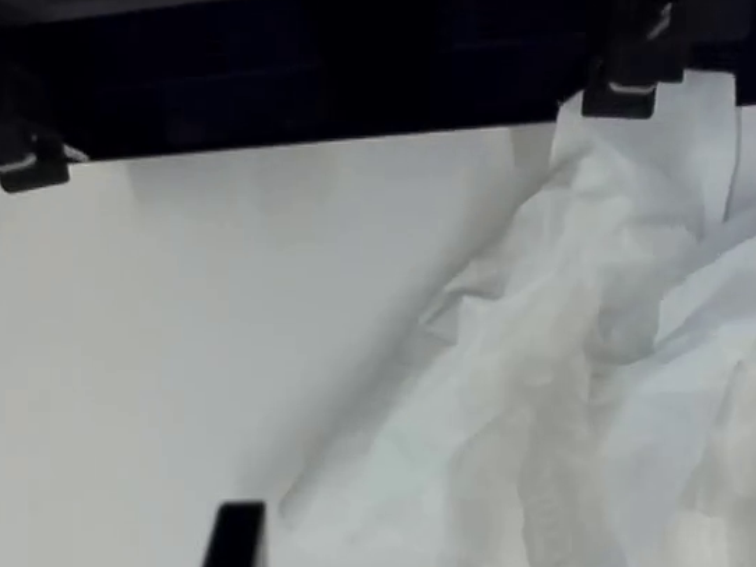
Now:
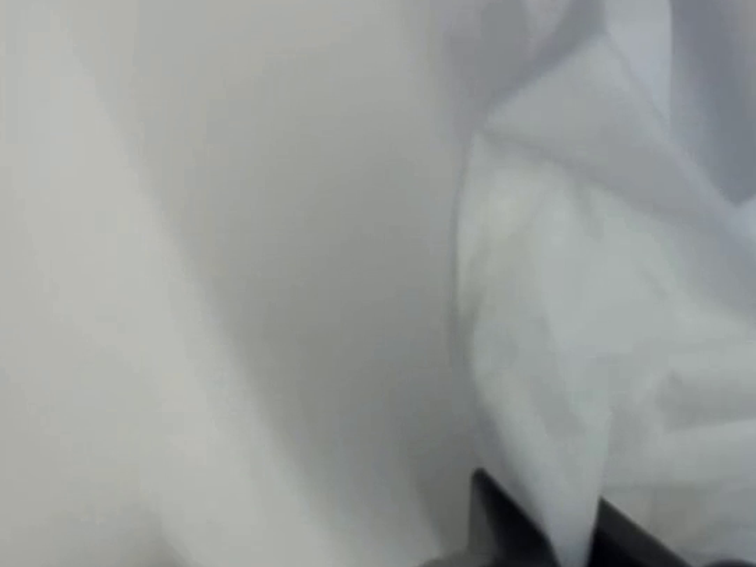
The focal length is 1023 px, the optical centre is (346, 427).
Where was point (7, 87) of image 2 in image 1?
[116, 403]
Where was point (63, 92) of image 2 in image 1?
[143, 415]
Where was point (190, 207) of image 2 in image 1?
[188, 486]
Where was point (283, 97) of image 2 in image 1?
[249, 451]
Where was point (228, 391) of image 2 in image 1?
out of view
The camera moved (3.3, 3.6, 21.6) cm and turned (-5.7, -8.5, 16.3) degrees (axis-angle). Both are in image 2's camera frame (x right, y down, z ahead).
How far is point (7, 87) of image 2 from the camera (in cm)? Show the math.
Match in image 1: (116, 403)
Lens distortion: small
Without the rotation = (116, 403) rotated by (5.7, 8.5, -16.3) degrees = (257, 347)
Disparity in y = 347 - 87 = 260 px
Pixels from centre = 347 - 427 = -80 px
Depth = (focal length · move down - pixels from centre · move ahead) / disparity = (1023 · 3.6 - (-80) · 21.6) / 260 = (3682.8 - (-1728)) / 260 = 5410.8 / 260 = 20.8 cm
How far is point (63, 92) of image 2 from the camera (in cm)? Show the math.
Match in image 1: (143, 415)
Lens distortion: small
Without the rotation = (143, 415) rotated by (5.7, 8.5, -16.3) degrees = (285, 351)
Disparity in y = 351 - 92 = 259 px
Pixels from centre = 351 - 427 = -76 px
Depth = (focal length · move down - pixels from centre · move ahead) / disparity = (1023 · 3.6 - (-76) · 21.6) / 259 = (3682.8 - (-1641.6)) / 259 = 5324.4 / 259 = 20.6 cm
